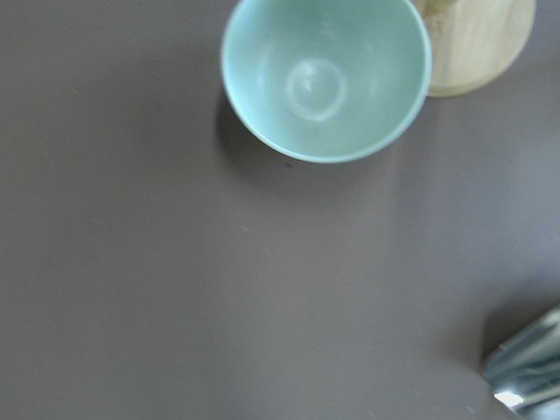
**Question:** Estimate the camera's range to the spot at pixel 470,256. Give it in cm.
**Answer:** Approximately 34.9 cm.

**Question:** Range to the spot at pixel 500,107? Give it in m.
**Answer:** Approximately 0.354 m.

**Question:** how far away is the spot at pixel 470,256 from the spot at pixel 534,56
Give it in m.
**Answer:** Approximately 0.167 m.

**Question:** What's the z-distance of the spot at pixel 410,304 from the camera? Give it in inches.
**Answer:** Approximately 13.6 in.

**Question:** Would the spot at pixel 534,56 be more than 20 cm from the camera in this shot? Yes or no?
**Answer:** Yes.

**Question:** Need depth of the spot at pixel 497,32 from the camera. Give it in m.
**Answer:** Approximately 0.343 m.

